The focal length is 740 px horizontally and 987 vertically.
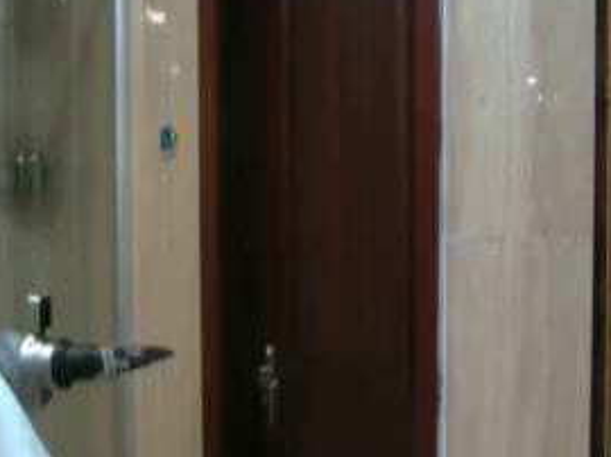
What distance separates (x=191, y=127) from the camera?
1.71 m

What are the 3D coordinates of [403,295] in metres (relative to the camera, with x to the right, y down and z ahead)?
(0.170, 0.085, 1.240)

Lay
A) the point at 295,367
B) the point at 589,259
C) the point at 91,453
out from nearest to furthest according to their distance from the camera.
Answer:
the point at 589,259
the point at 295,367
the point at 91,453

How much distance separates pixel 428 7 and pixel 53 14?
4.044 feet

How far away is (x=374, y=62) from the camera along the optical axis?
1.34 m

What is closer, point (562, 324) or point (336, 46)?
point (562, 324)

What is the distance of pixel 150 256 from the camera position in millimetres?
1842

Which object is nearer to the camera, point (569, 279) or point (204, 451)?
point (569, 279)

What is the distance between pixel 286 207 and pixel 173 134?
0.36 meters

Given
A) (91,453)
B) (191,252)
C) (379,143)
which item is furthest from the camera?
(91,453)

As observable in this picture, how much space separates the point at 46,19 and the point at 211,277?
2.645 feet

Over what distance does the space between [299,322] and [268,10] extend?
0.51m

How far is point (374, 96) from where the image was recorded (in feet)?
4.39

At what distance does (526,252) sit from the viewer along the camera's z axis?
3.201 feet

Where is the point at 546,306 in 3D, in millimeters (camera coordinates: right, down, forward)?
(319, 77, 943)

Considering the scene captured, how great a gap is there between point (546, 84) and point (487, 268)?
20.3 centimetres

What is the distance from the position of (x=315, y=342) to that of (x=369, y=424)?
198 mm

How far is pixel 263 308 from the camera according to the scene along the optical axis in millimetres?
1609

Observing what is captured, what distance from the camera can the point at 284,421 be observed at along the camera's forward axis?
5.037 ft

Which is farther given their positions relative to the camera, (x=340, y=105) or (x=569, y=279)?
(x=340, y=105)

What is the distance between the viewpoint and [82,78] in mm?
2123

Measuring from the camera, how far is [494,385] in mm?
1001

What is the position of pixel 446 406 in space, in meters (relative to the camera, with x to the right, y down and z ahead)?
(0.212, 0.198, 1.071)
